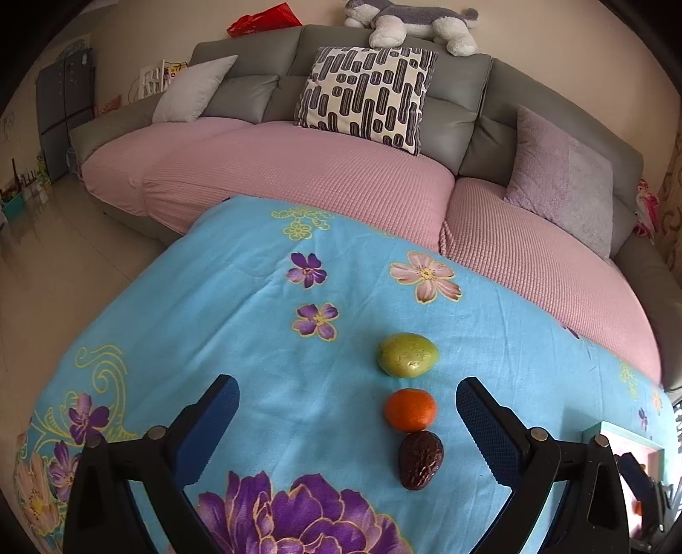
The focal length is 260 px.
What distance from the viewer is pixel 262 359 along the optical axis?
20.1 centimetres

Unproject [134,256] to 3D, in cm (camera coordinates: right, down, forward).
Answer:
(-85.4, -17.8, 79.4)

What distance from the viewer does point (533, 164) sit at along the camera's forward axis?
1.657 ft

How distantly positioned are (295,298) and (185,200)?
44.9 cm

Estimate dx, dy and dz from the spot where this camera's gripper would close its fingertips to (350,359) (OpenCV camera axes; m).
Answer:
(0.004, 0.015, 0.086)

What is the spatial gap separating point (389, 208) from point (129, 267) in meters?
1.007

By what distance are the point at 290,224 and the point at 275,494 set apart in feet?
0.950

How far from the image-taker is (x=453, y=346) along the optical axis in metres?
0.239

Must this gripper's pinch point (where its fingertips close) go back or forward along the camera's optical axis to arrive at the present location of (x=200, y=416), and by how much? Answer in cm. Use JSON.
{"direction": "back", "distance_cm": 5.7}

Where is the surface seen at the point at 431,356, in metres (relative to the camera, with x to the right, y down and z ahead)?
(0.071, 0.047, 0.206)

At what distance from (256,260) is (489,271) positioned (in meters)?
0.336

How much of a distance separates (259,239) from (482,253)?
0.341m

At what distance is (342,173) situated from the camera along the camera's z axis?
1.519ft

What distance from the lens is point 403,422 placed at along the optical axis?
16.9 cm

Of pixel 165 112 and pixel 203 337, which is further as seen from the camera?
pixel 165 112

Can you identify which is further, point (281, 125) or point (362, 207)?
point (281, 125)

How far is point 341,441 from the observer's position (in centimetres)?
17.1

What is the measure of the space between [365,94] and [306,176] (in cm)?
38.5

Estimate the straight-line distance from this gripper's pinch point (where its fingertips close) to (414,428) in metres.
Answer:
0.084

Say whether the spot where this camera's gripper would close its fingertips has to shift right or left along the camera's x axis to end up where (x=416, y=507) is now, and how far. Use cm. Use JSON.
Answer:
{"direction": "right", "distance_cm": 5.2}

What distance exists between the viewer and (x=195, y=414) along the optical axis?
2.91 inches

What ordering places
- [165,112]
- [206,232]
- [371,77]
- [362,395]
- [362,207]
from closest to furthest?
[362,395] → [206,232] → [362,207] → [371,77] → [165,112]

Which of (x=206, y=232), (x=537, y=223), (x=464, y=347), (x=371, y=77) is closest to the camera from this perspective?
(x=464, y=347)

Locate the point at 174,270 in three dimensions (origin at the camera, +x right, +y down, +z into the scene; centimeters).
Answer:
(-18.4, -3.3, 23.7)

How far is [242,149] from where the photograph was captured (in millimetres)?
508

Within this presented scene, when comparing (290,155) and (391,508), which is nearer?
(391,508)

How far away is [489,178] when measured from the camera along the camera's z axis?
0.691 m
